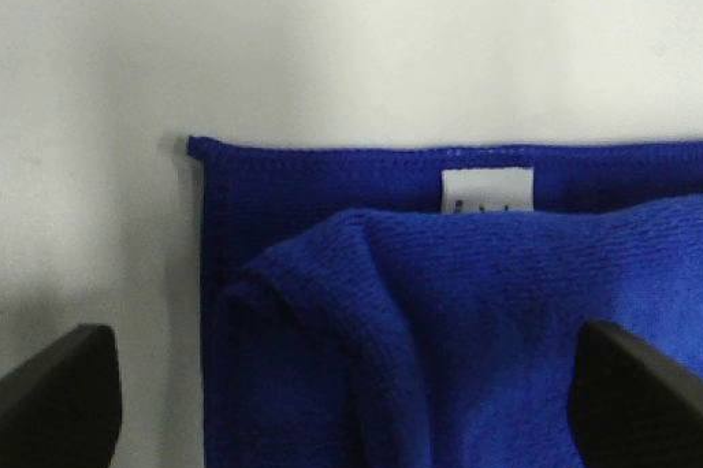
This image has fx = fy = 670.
Input: Left or right: where is the towel near (460, 346) relative to the jaws?
(1) right
(2) left
Output: 1
Input: Tell me how much farther the gripper must advance to line up with the towel near (460, 346).
Output: 0.8 centimeters
